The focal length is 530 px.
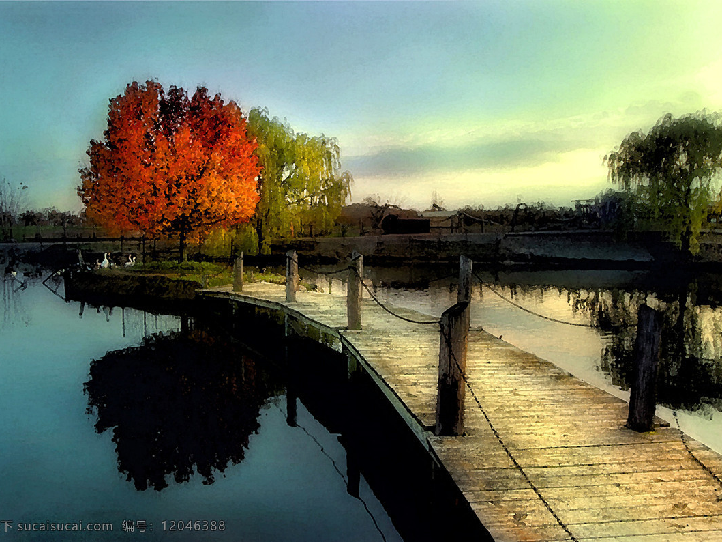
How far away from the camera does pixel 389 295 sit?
24883 mm

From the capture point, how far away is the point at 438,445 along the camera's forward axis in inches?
221

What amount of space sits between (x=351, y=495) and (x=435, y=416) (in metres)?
2.38

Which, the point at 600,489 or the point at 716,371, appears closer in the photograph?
the point at 600,489

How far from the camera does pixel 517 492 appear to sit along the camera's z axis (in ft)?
15.4

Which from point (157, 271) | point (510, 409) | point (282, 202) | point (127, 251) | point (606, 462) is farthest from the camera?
point (127, 251)

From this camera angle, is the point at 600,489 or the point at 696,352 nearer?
the point at 600,489

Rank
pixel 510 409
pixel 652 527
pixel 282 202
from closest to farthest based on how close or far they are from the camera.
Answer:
pixel 652 527 → pixel 510 409 → pixel 282 202

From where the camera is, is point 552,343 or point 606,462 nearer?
point 606,462

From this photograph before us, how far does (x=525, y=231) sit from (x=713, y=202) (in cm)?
1614

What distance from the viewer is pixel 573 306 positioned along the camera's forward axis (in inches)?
876

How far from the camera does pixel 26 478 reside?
830 cm

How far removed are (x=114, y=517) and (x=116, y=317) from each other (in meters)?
15.3

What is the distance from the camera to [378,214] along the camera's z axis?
2618 inches

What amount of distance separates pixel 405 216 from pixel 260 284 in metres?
48.6

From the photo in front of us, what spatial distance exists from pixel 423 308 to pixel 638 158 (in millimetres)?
18396

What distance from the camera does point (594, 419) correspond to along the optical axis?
644 centimetres

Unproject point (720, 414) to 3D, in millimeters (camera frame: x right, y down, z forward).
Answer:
(6808, 2719, 10063)

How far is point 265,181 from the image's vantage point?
89.7 feet

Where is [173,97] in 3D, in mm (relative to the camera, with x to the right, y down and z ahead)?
(-8068, -7439, 22983)

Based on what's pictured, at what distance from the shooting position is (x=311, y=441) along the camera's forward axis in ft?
31.9

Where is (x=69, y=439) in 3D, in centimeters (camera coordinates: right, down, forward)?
(-529, 305, 971)

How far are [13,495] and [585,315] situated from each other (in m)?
18.3
